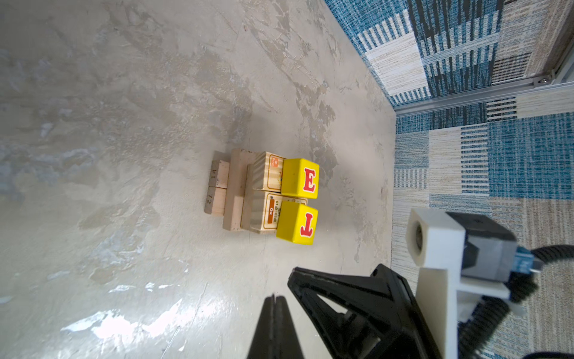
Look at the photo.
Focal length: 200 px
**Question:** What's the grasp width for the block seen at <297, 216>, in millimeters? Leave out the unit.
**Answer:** 33

